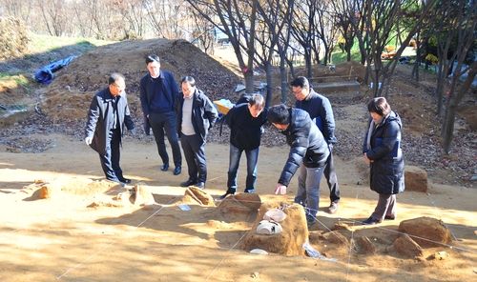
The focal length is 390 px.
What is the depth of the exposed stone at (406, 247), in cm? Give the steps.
Edges: (398, 236), (420, 256)
Real size ≈ 28.7 cm
Size in pixels = √((420 - 398)² + (256 - 236)²) = 30 px
Depth = focal length · real size / size in pixels = 390 · 28.7 / 30 = 373.1 cm
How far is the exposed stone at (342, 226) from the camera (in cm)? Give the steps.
Edges: (333, 226), (350, 227)
Real size ≈ 19.4 cm
Size in pixels = √((350 - 333)² + (227 - 226)²) = 17 px
Depth = focal length · real size / size in pixels = 390 · 19.4 / 17 = 445.1 cm
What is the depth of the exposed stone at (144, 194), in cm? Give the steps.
Edges: (133, 203), (155, 203)
Real size ≈ 28.1 cm
Size in pixels = 155 - 133 = 22 px
Depth = focal length · real size / size in pixels = 390 · 28.1 / 22 = 498.1 cm
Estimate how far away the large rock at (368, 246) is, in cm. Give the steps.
Edges: (358, 246), (375, 246)
Real size ≈ 17.6 cm
Size in pixels = 375 - 358 = 17 px
Depth = focal length · real size / size in pixels = 390 · 17.6 / 17 = 403.8 cm
